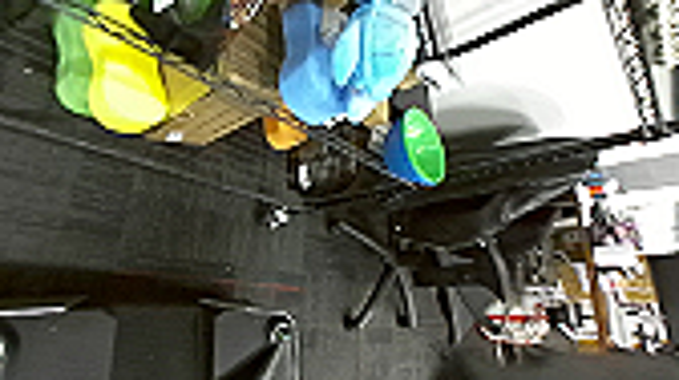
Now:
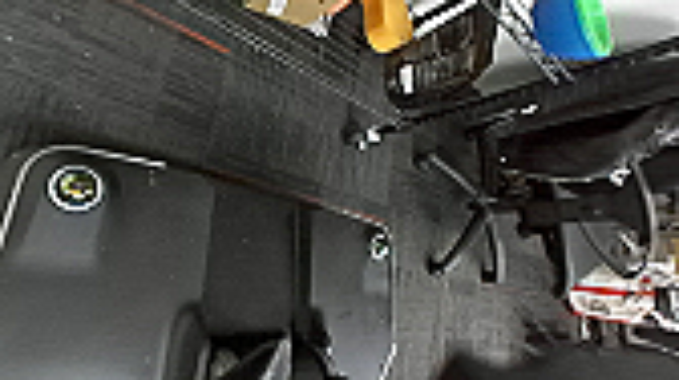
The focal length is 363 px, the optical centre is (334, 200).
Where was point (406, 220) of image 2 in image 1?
[321, 284]
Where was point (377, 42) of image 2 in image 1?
[276, 144]
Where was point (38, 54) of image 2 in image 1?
out of view
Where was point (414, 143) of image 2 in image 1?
[326, 212]
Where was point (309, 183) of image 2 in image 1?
[223, 267]
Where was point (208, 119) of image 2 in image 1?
[118, 226]
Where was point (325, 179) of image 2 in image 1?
[239, 261]
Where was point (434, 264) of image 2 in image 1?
[350, 321]
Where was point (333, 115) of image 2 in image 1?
[244, 200]
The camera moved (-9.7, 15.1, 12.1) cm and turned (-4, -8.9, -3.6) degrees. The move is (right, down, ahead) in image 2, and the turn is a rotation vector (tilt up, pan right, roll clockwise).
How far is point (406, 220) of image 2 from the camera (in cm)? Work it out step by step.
Match in image 1: (321, 284)
Lens distortion: small
Without the rotation = (321, 284) rotated by (4, 8.9, 3.6) degrees = (373, 259)
Disparity in y = 259 - 220 = 39 px
Pixels from centre = 259 - 200 = 59 px
Depth = (focal length * move down - pixels from centre * move ahead) / disparity = (363 * 15.1 - 59 * 12.1) / 39 = (5481.3 - 713.9) / 39 = 4767.4 / 39 = 122.2 cm
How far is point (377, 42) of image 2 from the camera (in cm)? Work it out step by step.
Match in image 1: (276, 144)
Lens distortion: small
Without the rotation = (276, 144) rotated by (4, 8.9, 3.6) degrees = (337, 117)
Disparity in y = 117 - 42 = 75 px
Pixels from centre = 117 - 200 = -83 px
Depth = (focal length * move down - pixels from centre * move ahead) / disparity = (363 * 15.1 - (-83) * 12.1) / 75 = (5481.3 - (-1004.3)) / 75 = 6485.6 / 75 = 86.5 cm
